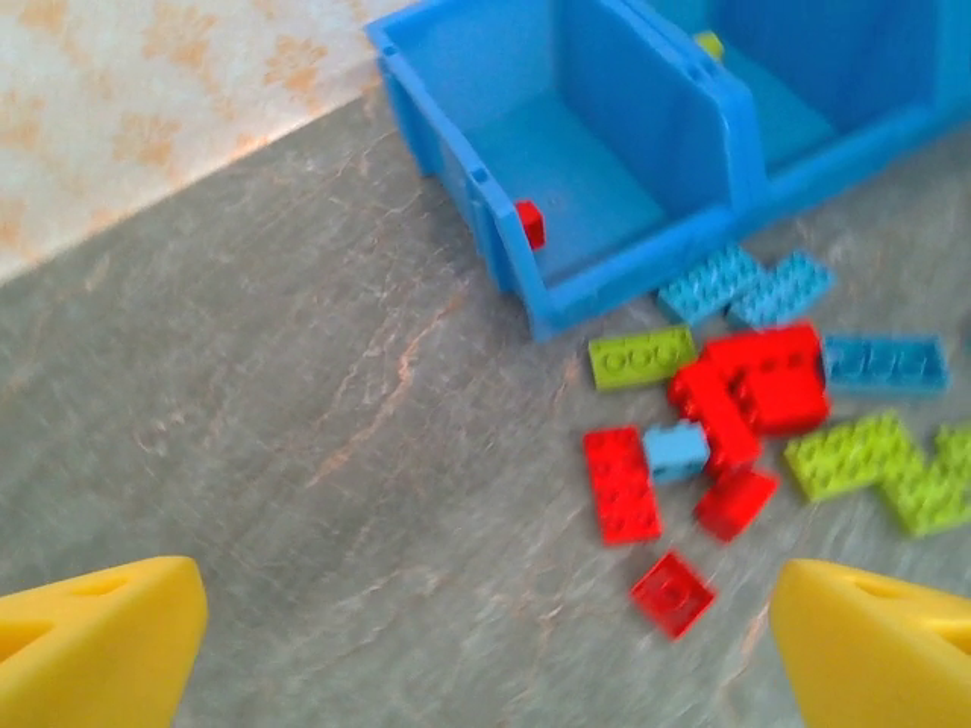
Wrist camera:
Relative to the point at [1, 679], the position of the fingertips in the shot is higher.
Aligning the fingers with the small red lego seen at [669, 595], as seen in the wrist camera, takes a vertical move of 6.7 inches down.
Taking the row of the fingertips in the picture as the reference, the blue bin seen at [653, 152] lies above it.
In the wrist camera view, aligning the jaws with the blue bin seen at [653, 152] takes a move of 4.5 inches right and 1.0 inches up.
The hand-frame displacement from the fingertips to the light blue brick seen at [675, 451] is 4.1 inches right, 4.4 inches down and 8.1 inches forward.
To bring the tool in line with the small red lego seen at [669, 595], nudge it right.
